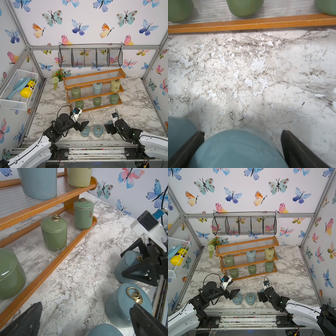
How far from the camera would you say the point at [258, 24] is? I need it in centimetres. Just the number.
17
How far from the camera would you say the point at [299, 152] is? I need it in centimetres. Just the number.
7
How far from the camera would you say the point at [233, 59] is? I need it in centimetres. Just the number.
18
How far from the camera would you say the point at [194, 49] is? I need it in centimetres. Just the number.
20
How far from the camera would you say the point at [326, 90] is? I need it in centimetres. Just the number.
15
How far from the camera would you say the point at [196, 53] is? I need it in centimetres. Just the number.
19
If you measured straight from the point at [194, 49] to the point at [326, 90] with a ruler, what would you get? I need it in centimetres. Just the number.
25
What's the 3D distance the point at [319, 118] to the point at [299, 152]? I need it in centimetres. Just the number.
8
